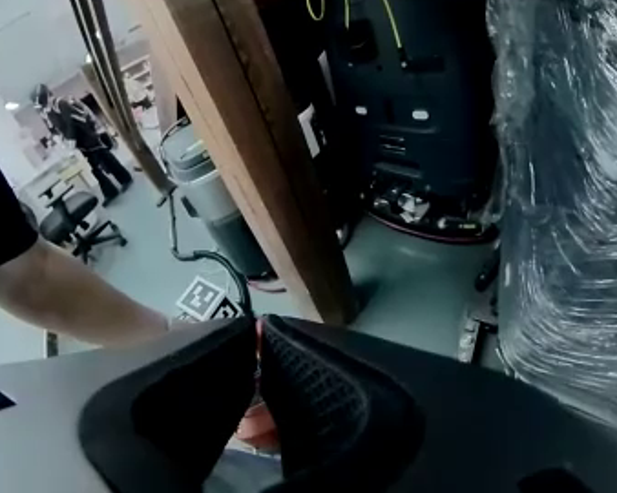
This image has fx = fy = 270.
> Given the spot at pixel column 311, row 183 and the spot at pixel column 44, row 220, return the one farther from the camera.
spot at pixel column 44, row 220
> Along the viewing direction, how far away is the spot at pixel column 433, row 22, in metres? Roughly is fine. Leave out the unit.
0.6
> Distance of the spot at pixel column 4, row 154 from the lens, in metres? Roughly is fine. Leave out the unit.
1.8
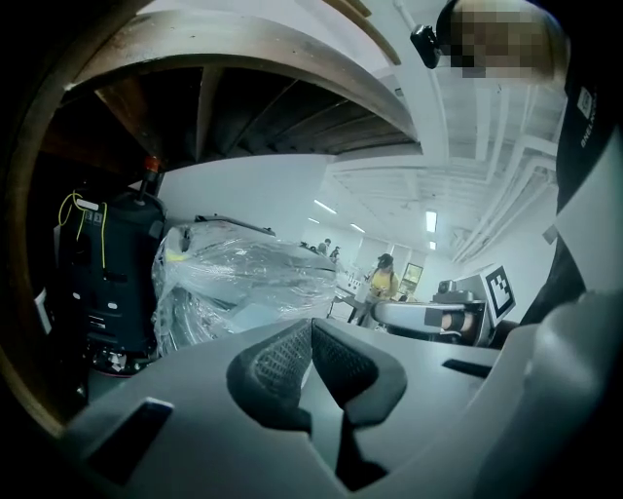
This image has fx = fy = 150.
> Given the spot at pixel column 388, row 241 and the spot at pixel column 231, row 211, return the one farther from the camera.
spot at pixel column 388, row 241
> Along the viewing direction, how far away is the spot at pixel column 209, row 172, in metres? Roughly is fine. Leave out the unit.
1.1
> Distance of the spot at pixel column 361, row 297 from the lens, in metres? Roughly is fine. Leave out the unit.
1.9
